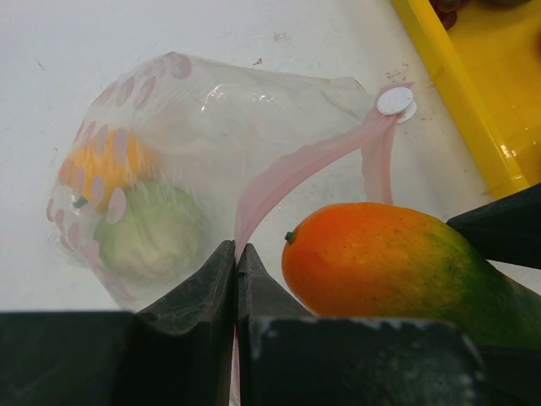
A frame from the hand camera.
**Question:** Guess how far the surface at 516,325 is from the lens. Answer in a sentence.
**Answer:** Relative to the camera, the surface at 516,325 sits at a depth of 14.1 centimeters.

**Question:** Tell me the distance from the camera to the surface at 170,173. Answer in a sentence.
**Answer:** From the viewpoint of this photo, the surface at 170,173 is 38.6 centimeters away.

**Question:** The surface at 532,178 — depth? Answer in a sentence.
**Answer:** The camera sees the surface at 532,178 at a depth of 36.3 centimeters.

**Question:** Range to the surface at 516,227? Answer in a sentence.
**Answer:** The camera's distance to the surface at 516,227 comes out to 14.1 centimeters.

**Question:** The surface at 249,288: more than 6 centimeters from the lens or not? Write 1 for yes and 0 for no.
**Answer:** 1

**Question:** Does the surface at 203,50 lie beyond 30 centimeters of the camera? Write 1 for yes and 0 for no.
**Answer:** 1

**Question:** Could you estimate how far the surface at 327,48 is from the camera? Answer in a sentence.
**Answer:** Judging by eye, the surface at 327,48 is 41.1 centimeters from the camera.

